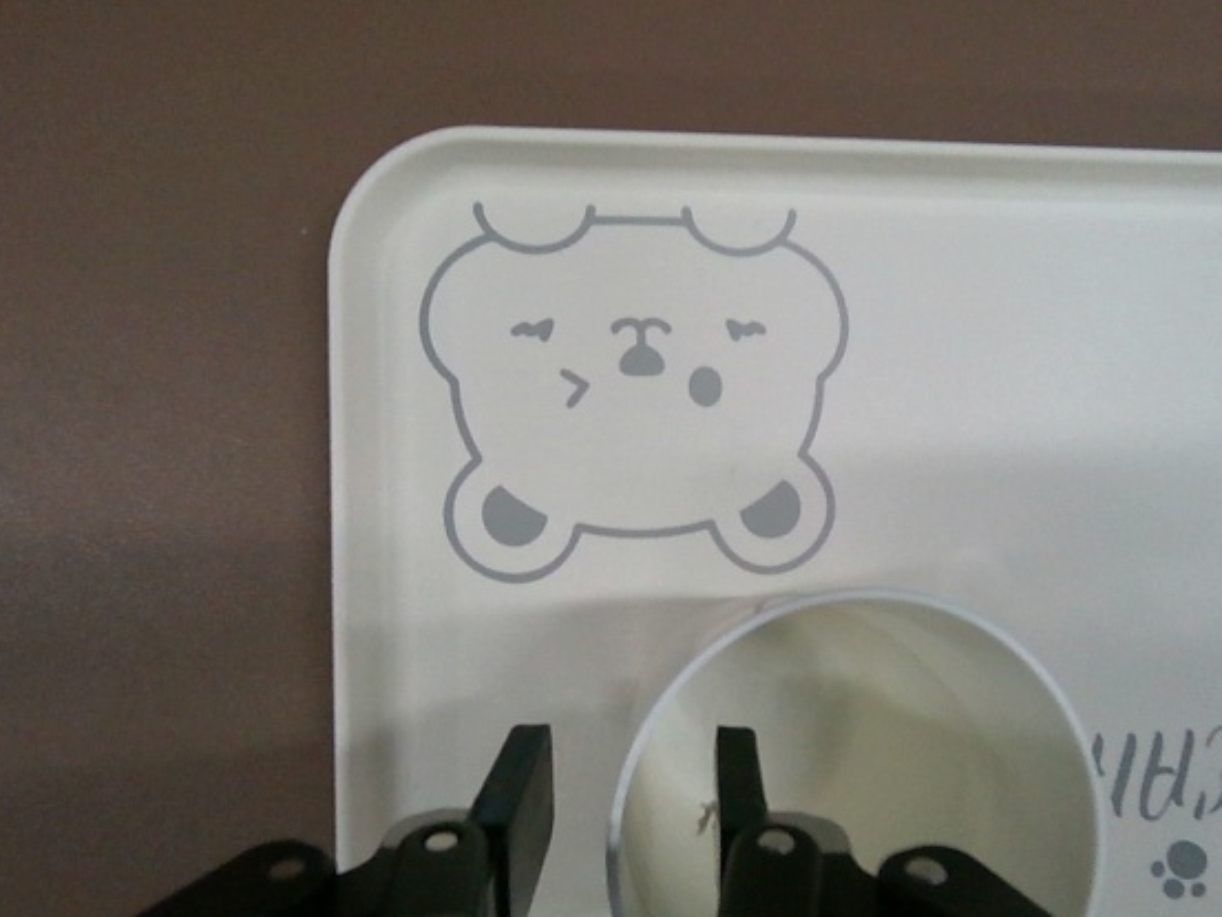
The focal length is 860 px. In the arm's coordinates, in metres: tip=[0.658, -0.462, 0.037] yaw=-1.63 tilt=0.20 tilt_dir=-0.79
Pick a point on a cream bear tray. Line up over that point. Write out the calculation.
Cream bear tray: pixel (964, 385)
Where the gripper would land: (629, 806)
Gap right in the image ≈ 0.090 m
Gap up in the image ≈ 0.087 m
Image right, in the arm's axes = (cos(yaw), sin(yaw)) = (cos(-1.63), sin(-1.63)) = (-0.059, -0.998)
Image up, in the arm's axes = (-sin(yaw), cos(yaw)) = (0.998, -0.059)
Move = gap right · image right + gap up · image up = 0.090 · (-0.059, -0.998) + 0.087 · (0.998, -0.059) = (0.082, -0.095) m
Goal = tip + move = (0.658, -0.462) + (0.082, -0.095) = (0.740, -0.557) m
Distance to move = √(0.082² + (-0.095)²) = 0.125 m
Already lined up (within 0.02 m)? 0.125 ≥ 0.02, so no
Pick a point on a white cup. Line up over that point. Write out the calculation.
White cup: pixel (898, 763)
Where the gripper would land: (629, 806)
Gap right in the image ≈ 0.064 m
Gap up in the image ≈ -0.003 m
Image right, in the arm's axes = (cos(yaw), sin(yaw)) = (cos(-1.63), sin(-1.63)) = (-0.059, -0.998)
Image up, in the arm's axes = (-sin(yaw), cos(yaw)) = (0.998, -0.059)
Move = gap right · image right + gap up · image up = 0.064 · (-0.059, -0.998) + (-0.003) · (0.998, -0.059) = (-0.007, -0.064) m
Goal = tip + move = (0.658, -0.462) + (-0.007, -0.064) = (0.651, -0.526) m
Distance to move = √((-0.007)² + (-0.064)²) = 0.064 m
Already lined up (within 0.02 m)? 0.064 ≥ 0.02, so no
